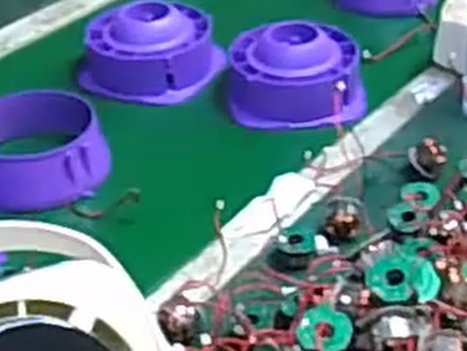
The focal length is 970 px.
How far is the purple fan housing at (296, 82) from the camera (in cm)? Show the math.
Opposite edges: (225, 87), (365, 87)
Real size ≈ 14.0 cm
Size in the image = 365 − 225 = 140 px
Depth = focal length × real size / size in the image = 970 × 14.0 / 140 = 97.0 cm
